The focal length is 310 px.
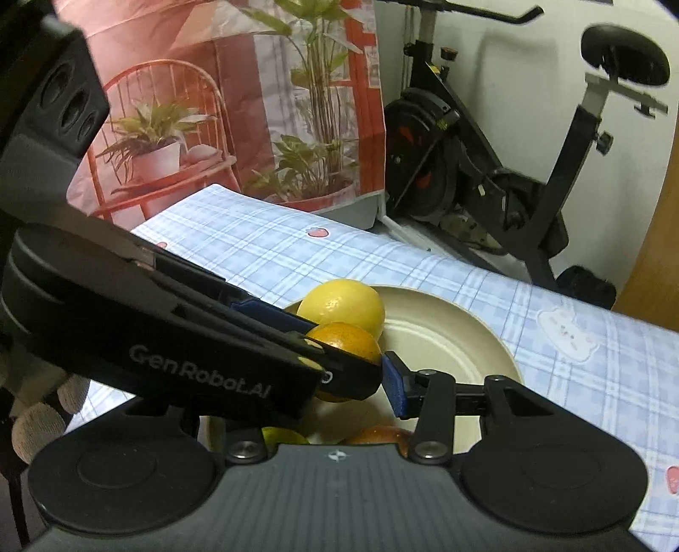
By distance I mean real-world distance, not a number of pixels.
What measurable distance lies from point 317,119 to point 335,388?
35.36 inches

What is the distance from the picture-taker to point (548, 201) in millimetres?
641

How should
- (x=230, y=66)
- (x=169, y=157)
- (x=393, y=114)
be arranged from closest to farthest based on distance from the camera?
(x=230, y=66) → (x=169, y=157) → (x=393, y=114)

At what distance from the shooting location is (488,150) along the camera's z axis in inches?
29.08

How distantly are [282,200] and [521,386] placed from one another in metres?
0.943

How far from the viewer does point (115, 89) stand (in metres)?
0.539

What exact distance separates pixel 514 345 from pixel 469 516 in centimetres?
20.9

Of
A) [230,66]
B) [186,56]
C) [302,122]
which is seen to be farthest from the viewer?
[302,122]

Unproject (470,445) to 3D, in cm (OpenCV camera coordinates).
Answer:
(7.6, 9.4, 15.0)

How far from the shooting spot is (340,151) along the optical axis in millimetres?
941

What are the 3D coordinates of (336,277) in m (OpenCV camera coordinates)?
(0.000, -0.002, 0.297)

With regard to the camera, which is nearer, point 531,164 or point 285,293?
point 285,293

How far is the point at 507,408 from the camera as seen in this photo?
0.069 metres

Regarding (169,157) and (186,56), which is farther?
(169,157)

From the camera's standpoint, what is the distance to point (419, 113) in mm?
892

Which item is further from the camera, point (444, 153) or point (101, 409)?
point (444, 153)

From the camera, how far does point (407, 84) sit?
1146 mm

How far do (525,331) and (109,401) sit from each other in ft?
1.134

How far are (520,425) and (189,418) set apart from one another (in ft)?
0.262

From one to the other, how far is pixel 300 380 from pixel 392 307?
0.518 feet

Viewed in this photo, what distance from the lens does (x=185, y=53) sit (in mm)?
581

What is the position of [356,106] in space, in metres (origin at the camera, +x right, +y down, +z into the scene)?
(0.062, -0.535, 0.878)

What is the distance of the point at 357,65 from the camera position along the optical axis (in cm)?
80.0
